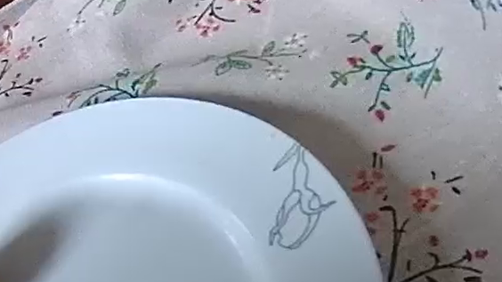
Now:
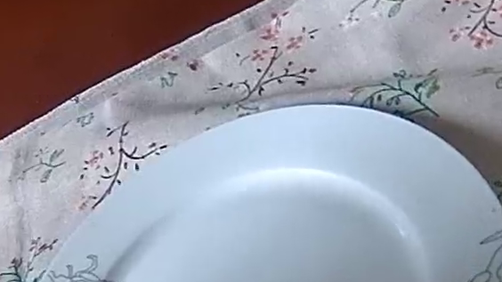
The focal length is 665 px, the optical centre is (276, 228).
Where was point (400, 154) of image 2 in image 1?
[110, 157]
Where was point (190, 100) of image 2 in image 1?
out of view
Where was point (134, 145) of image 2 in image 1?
out of view
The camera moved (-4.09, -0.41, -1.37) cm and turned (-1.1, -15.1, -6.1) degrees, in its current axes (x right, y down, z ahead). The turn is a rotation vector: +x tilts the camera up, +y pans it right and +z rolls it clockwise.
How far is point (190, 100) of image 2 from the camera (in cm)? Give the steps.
Match in image 1: out of view, so can't triangulate
Estimated depth ~ 33.9 cm
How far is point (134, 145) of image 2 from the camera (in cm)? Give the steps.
Match in image 1: out of view, so can't triangulate
Estimated depth ~ 32.4 cm
